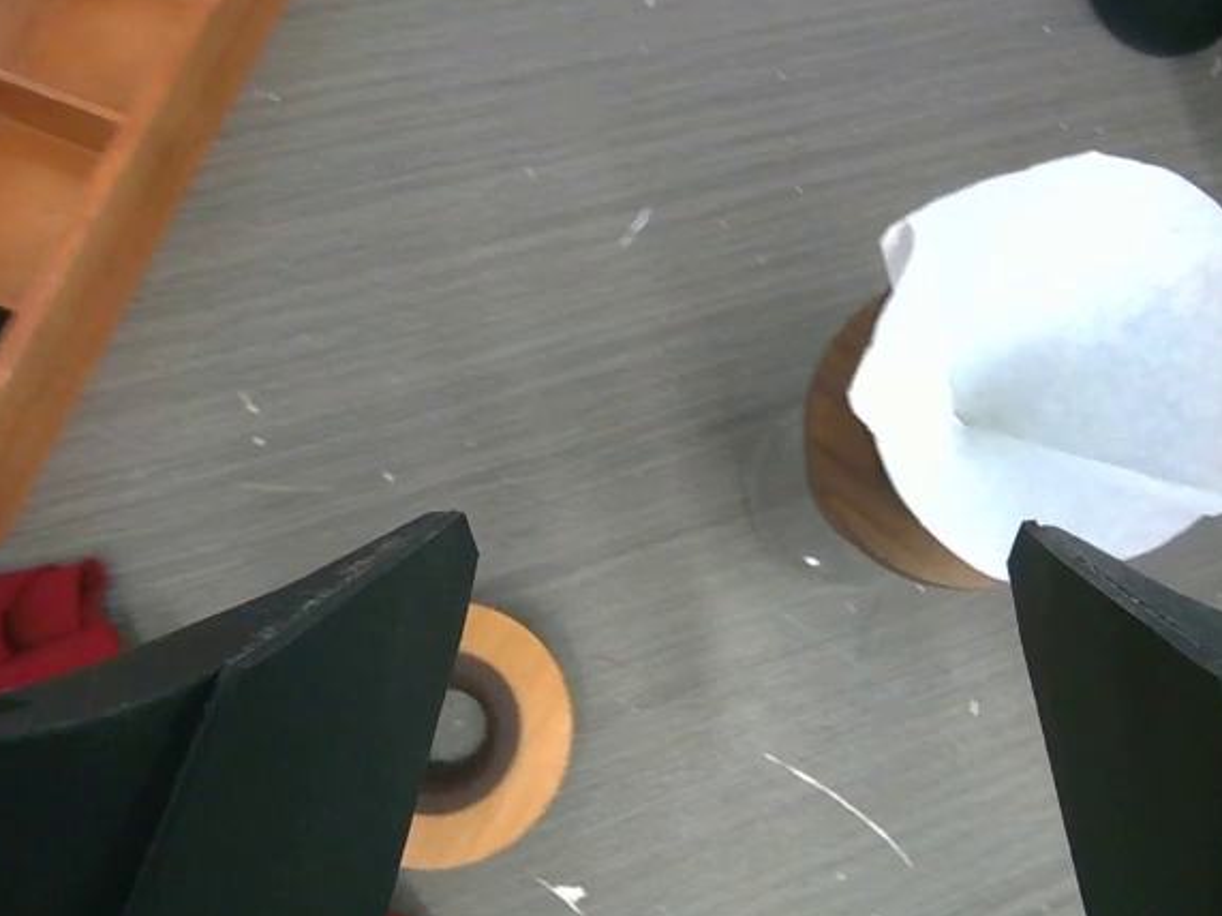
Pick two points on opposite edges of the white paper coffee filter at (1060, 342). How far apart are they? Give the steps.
Real size ~ 9.2 cm
Edges: (995, 179), (1143, 550)
Apparent size = sqrt((1143 - 995)**2 + (550 - 179)**2) = 399 px
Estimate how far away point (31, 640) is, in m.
0.341
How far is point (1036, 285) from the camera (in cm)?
24.4
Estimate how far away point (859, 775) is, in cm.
40.2
